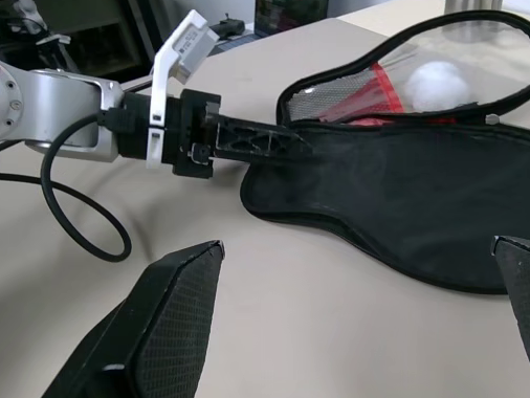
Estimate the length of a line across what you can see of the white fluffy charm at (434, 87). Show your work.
Physical span ≈ 6.2 cm
Opposite edges: (407, 96), (462, 78)
Span in the image = sqrt((462 - 407)^2 + (96 - 78)^2) = 58 px
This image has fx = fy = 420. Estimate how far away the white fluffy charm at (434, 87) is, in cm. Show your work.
Distance = focal length * physical span / span in the image = 420 * 6.2 / 58 = 44.9 cm
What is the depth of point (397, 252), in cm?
27.8
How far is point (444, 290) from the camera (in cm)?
26.0
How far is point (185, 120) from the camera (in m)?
0.311
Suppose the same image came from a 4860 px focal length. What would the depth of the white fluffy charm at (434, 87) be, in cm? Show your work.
Distance = focal length * physical span / span in the image = 4860 * 6.2 / 58 = 519.5 cm
